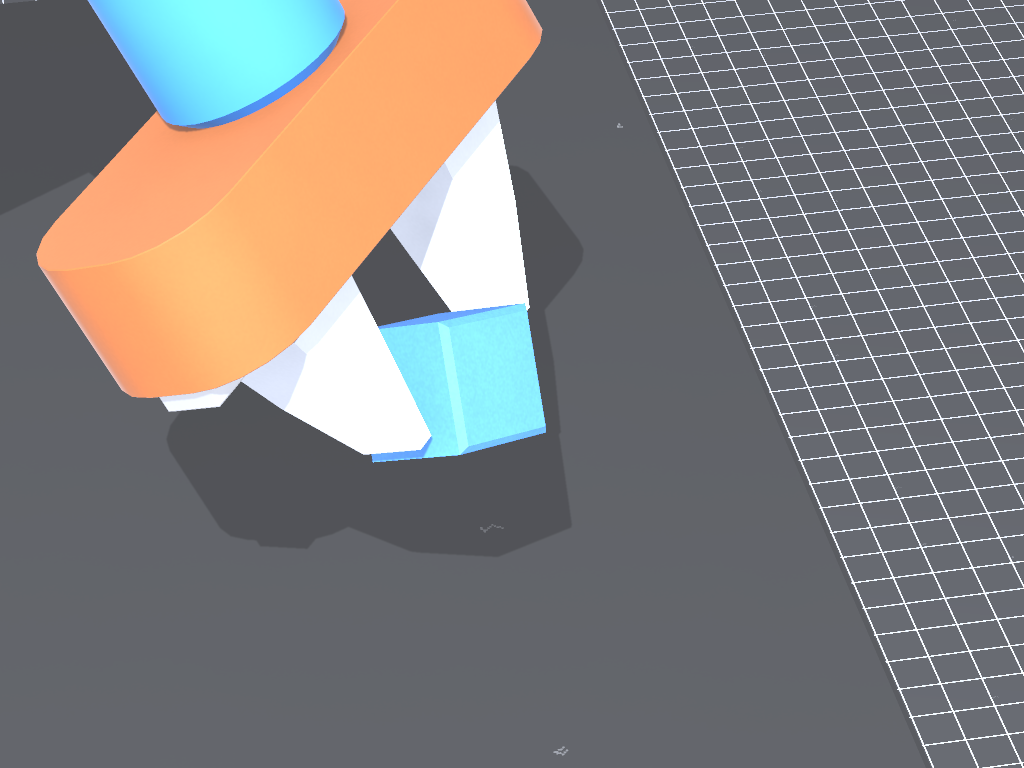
Straight-line distance, the spot at (381, 250) to the cube at pixel (468, 378)? 26 centimeters
How far is it from the spot at (232, 17) over to the spot at (894, 186)? 162 centimeters
Which is nearest the camera out of the cube at pixel (468, 378) and the spot at (390, 247)? the cube at pixel (468, 378)
What is the distance between the camera and the spot at (894, 186)? 227 centimeters
Give the depth of the spot at (171, 382) relative to the camera. 68 centimeters
Guess how far the spot at (371, 22) is from the lens. 70 centimeters
Which lies at a shorter distance from the camera: the spot at (390, 447) or the spot at (381, 250)? the spot at (390, 447)
Could you estimate how far the spot at (232, 17) is from the camera? 68 centimeters
